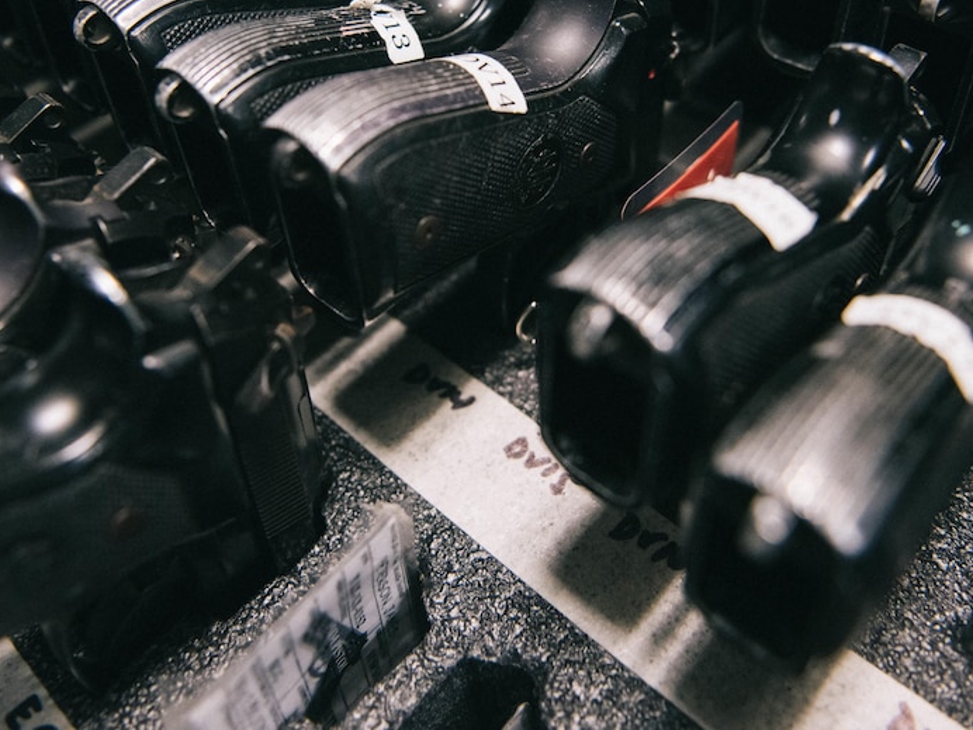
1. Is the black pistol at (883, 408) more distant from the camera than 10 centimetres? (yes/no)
yes
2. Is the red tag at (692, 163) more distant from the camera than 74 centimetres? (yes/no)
no
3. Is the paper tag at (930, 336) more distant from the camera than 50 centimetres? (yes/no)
no
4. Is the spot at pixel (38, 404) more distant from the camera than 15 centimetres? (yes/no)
yes
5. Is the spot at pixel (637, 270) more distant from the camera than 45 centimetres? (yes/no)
no
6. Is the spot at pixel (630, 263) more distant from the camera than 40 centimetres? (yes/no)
no
